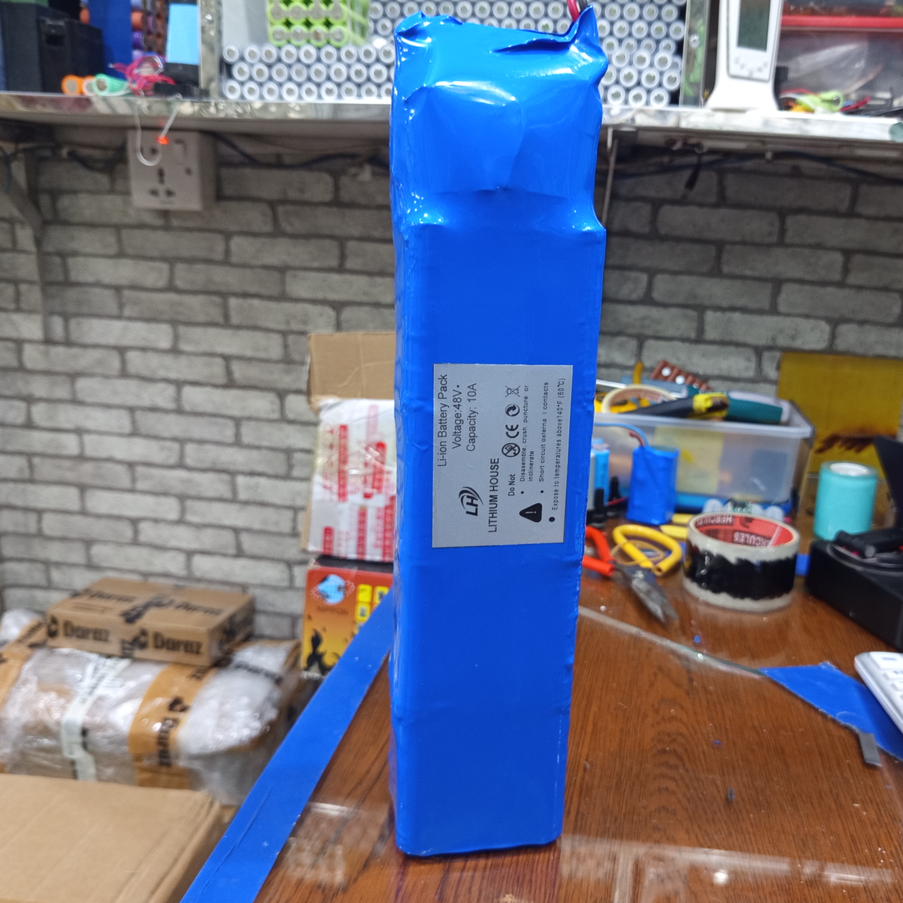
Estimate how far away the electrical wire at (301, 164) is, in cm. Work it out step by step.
Edges: (216, 139), (387, 164)
Real size ≈ 19.5 cm
Apparent size = √((387 - 216)² + (164 - 139)²) = 173 px
Focal length ≈ 900 px
Depth = focal length · real size / apparent size = 900 · 19.5 / 173 = 101.4 cm
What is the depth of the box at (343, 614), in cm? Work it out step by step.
Edges: (325, 556), (325, 675)
Real size ≈ 14.6 cm
Apparent size = 675 - 556 = 119 px
Depth = focal length · real size / apparent size = 900 · 14.6 / 119 = 110.4 cm
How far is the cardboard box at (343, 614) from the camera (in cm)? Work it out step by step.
Edges: (323, 556), (323, 675)
Real size ≈ 14.7 cm
Apparent size = 675 - 556 = 119 px
Depth = focal length · real size / apparent size = 900 · 14.7 / 119 = 111.2 cm
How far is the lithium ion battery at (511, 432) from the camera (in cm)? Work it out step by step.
Edges: (501, 28), (485, 851)
Real size ≈ 34.9 cm
Apparent size = √((501 - 485)² + (851 - 28)²) = 823 px
Depth = focal length · real size / apparent size = 900 · 34.9 / 823 = 38.2 cm
